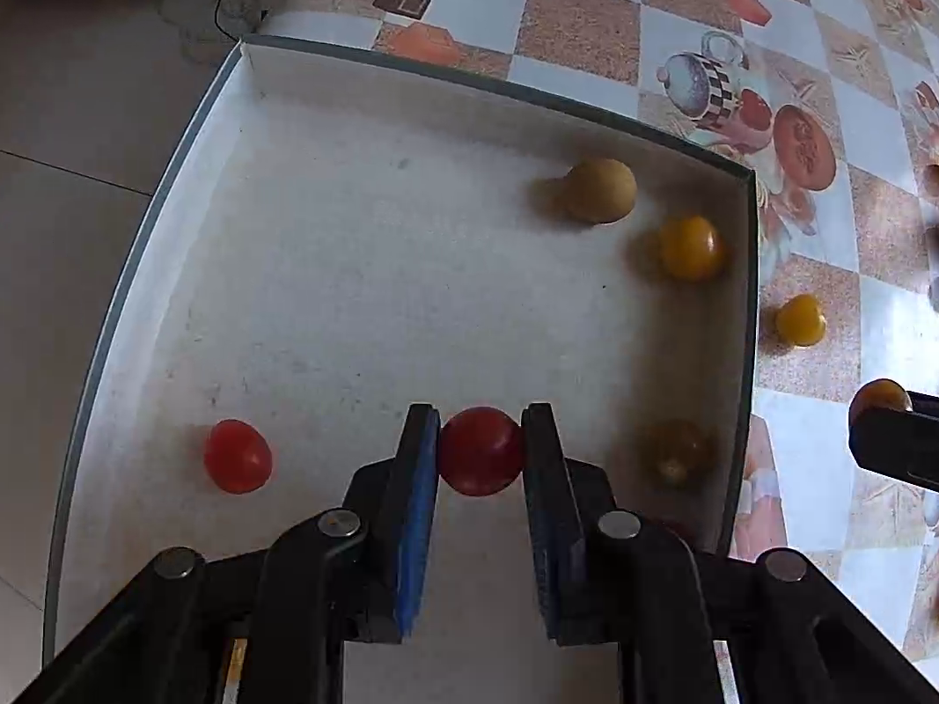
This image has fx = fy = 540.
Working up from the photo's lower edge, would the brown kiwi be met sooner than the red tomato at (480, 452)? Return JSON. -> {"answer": "no"}
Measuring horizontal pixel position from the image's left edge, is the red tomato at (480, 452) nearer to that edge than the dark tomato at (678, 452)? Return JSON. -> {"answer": "yes"}
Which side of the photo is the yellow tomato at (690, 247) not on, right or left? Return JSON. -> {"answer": "left"}
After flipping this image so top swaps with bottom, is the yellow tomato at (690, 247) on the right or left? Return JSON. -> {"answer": "right"}
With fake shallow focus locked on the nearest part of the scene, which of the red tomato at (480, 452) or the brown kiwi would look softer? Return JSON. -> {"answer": "the brown kiwi"}
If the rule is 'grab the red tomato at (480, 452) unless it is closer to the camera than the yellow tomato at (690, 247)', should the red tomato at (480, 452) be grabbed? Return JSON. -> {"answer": "no"}
